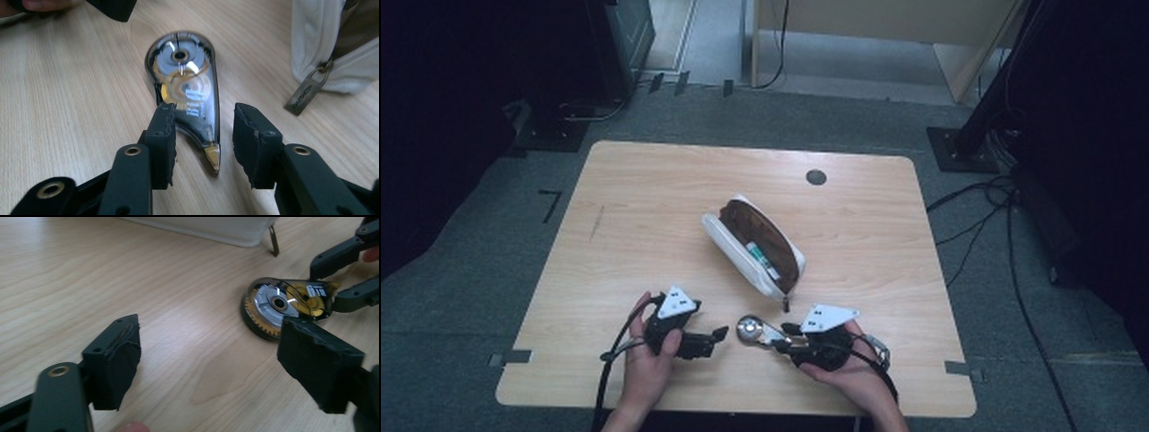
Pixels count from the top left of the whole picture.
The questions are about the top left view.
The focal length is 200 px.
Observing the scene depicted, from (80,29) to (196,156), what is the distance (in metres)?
0.174

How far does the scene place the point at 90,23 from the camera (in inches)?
7.71

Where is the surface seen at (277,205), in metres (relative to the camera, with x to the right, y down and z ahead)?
(0.031, 0.034, 0.067)

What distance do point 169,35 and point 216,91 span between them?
58 millimetres

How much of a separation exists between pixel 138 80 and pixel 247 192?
4.07 inches

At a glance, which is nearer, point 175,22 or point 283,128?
point 283,128

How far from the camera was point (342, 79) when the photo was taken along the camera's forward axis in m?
0.109

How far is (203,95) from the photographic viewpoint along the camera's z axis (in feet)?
0.375

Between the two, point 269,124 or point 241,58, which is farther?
point 241,58

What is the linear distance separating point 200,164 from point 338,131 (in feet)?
0.259

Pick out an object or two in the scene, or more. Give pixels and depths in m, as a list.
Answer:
- white pencil case (322, 44): 0.093 m

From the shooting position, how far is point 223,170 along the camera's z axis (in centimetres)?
10.3

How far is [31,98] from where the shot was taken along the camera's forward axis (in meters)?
0.148

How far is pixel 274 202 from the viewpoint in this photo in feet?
0.303

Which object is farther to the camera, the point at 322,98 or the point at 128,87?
the point at 128,87

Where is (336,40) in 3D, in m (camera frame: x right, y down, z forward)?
(0.075, -0.034, 0.098)

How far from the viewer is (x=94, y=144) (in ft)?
0.394

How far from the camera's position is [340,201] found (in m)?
0.047
